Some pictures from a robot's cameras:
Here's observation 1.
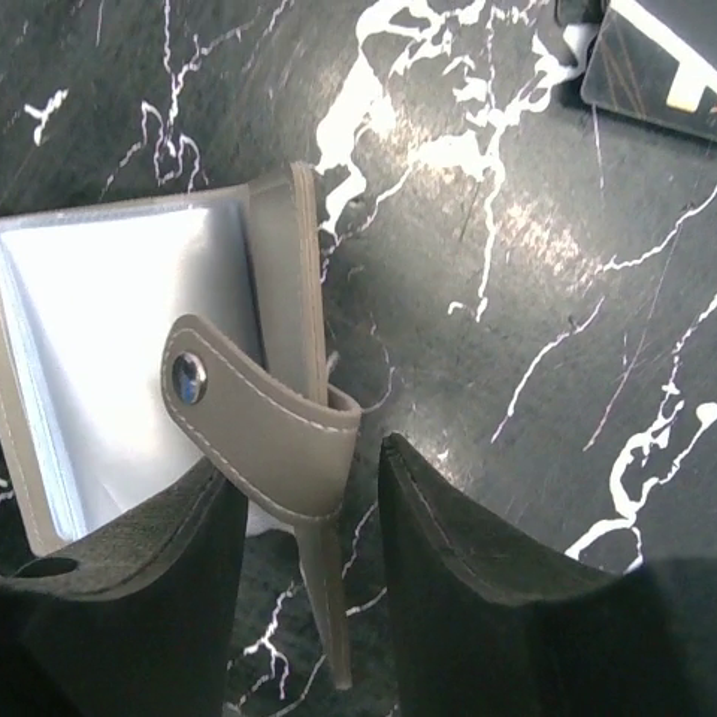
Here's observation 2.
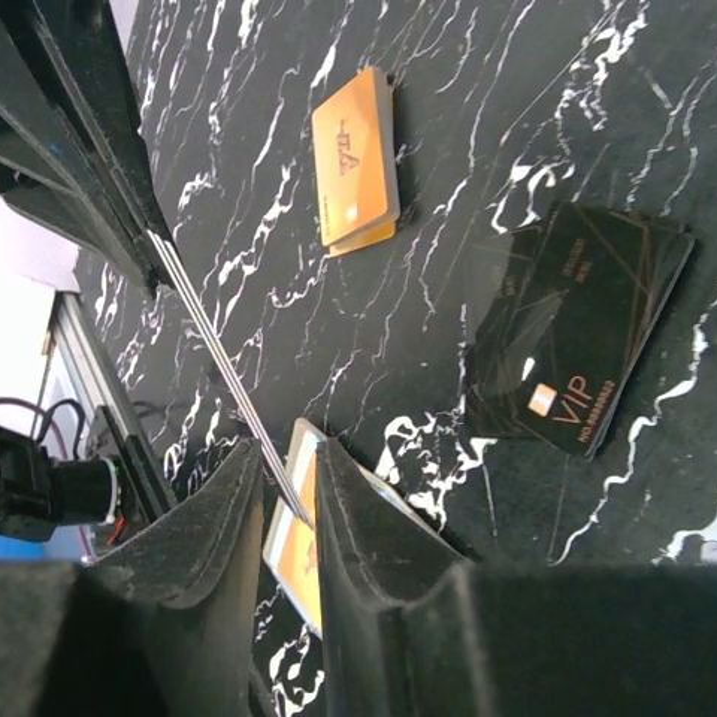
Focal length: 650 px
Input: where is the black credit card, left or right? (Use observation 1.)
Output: Right
